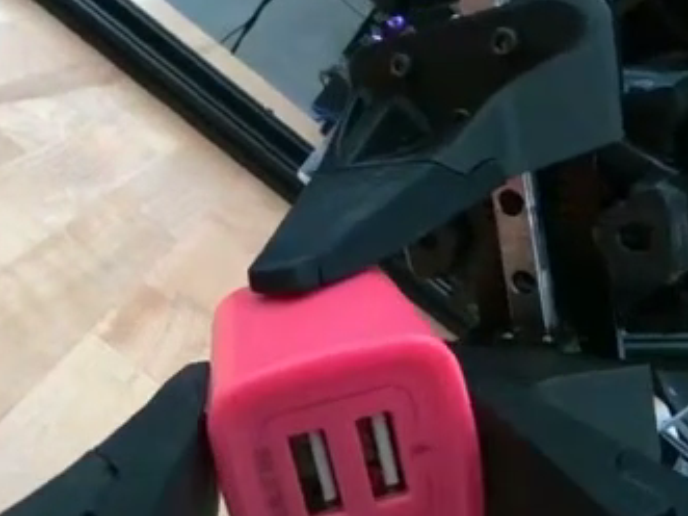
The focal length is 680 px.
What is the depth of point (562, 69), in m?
0.12
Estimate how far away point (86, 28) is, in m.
0.49
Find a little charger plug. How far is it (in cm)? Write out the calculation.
Location: (339, 408)
Endpoints: (215, 454), (466, 398)
Size in the image = √((466 − 215)² + (454 − 398)²) = 257 px
True size ≈ 3.2 cm
Depth = focal length × true size ÷ size in the image = 680 × 3.2 ÷ 257 = 8.5 cm
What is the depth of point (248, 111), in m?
0.54
